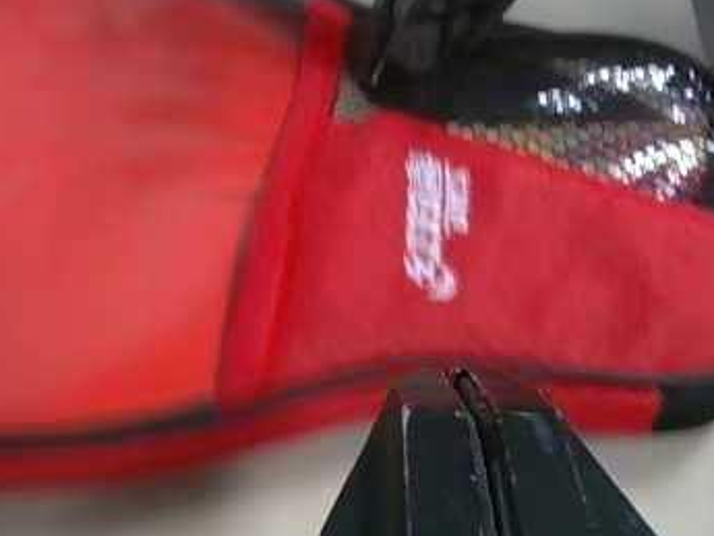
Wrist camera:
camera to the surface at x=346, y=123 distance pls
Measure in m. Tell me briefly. The surface at x=346, y=123 has a depth from the camera of 0.218 m.
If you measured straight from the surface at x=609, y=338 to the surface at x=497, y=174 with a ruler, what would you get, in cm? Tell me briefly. As the crow flies, the surface at x=609, y=338 to the surface at x=497, y=174 is 5.1 cm.
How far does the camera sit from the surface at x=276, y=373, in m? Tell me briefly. The depth of the surface at x=276, y=373 is 0.173 m.
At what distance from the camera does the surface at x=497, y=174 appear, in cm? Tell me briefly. The camera sees the surface at x=497, y=174 at a depth of 20.9 cm.
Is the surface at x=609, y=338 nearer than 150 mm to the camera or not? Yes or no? No.
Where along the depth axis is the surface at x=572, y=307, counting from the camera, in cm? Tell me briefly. In camera coordinates, the surface at x=572, y=307 has a depth of 19.1 cm.
